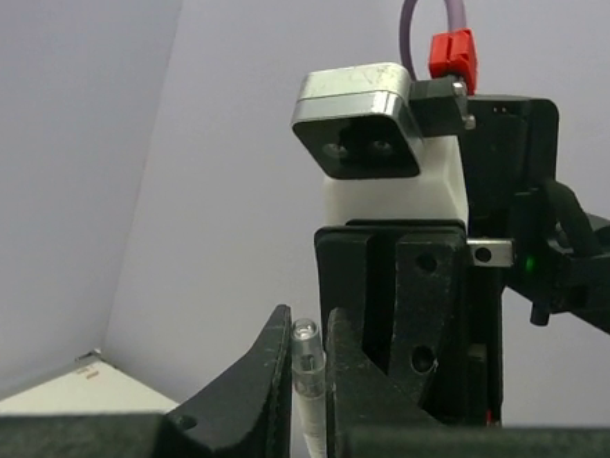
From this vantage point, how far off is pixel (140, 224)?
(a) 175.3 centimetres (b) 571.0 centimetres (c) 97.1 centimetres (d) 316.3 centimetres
c

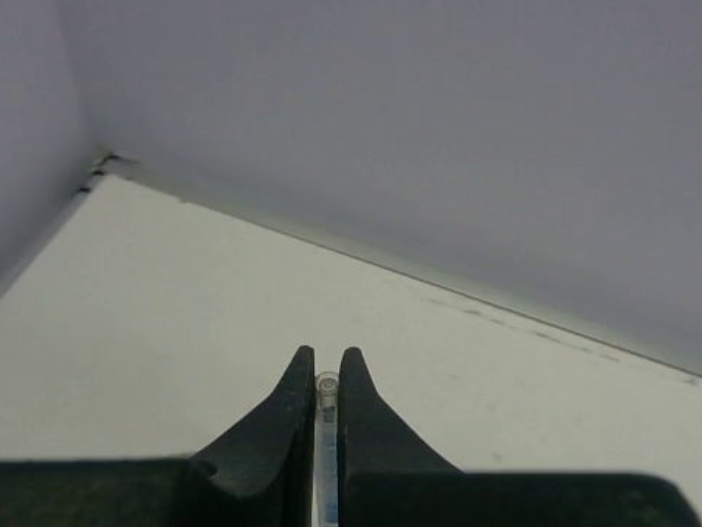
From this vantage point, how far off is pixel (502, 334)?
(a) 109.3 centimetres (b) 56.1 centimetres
b

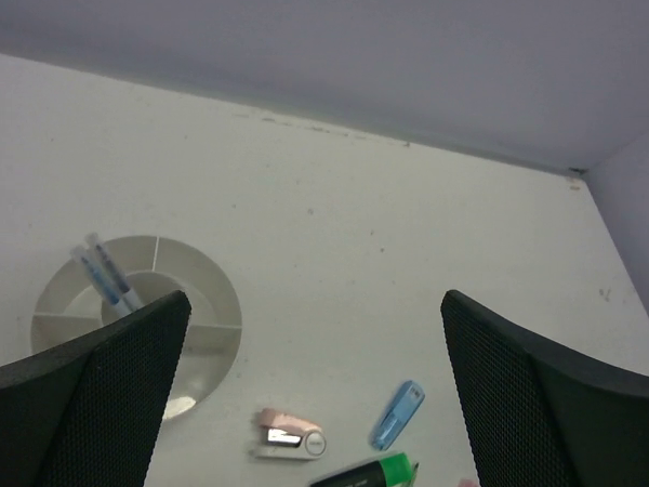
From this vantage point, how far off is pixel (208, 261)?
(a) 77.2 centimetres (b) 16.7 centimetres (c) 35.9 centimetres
c

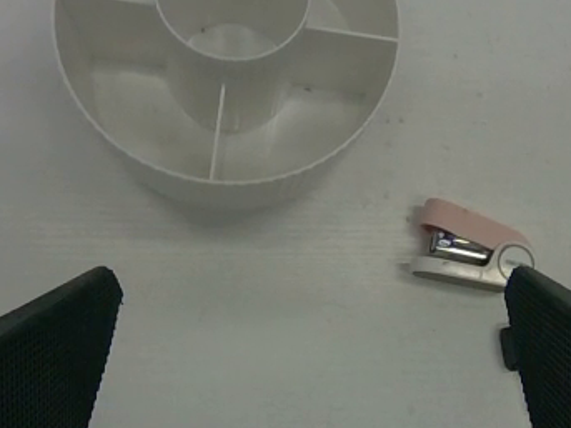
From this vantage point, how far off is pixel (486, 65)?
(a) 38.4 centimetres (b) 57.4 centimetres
a

